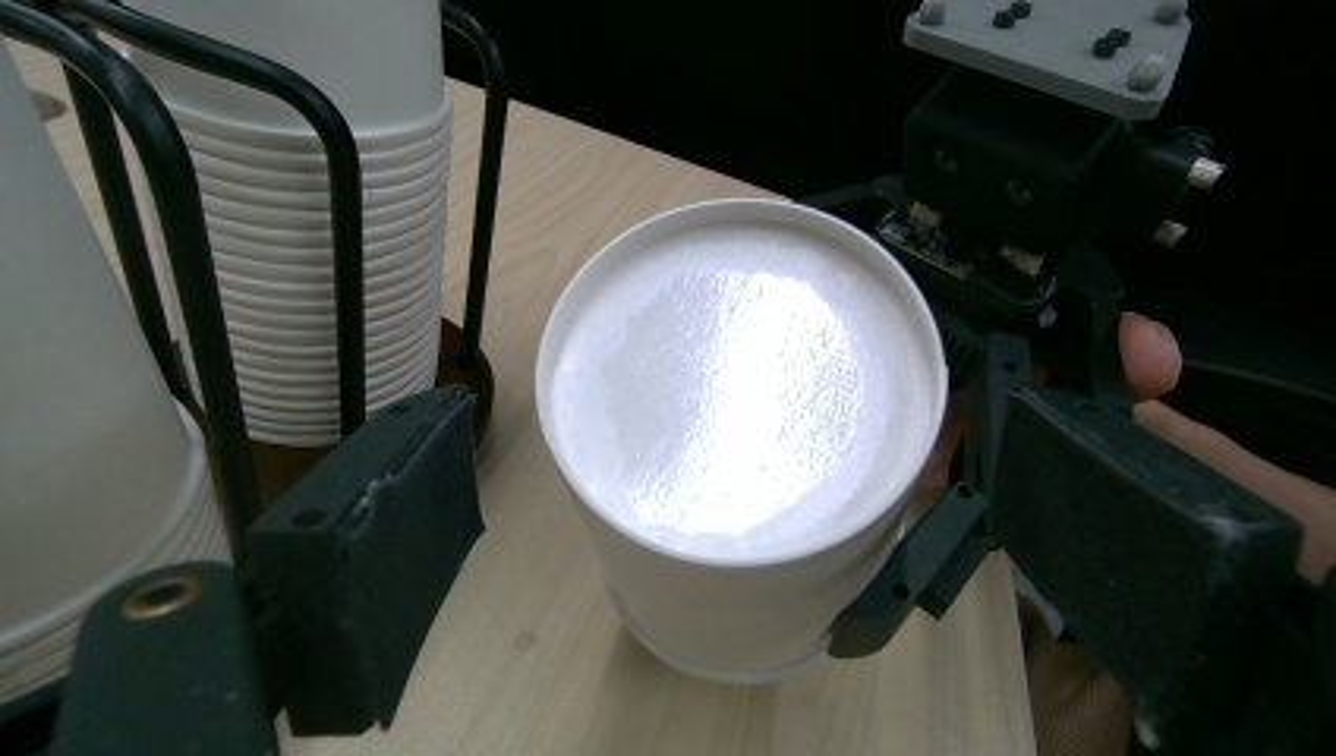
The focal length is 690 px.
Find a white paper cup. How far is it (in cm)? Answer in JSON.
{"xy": [738, 382], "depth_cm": 9.2}
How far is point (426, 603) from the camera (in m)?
0.084
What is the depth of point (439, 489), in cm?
8.6
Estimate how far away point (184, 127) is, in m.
0.148
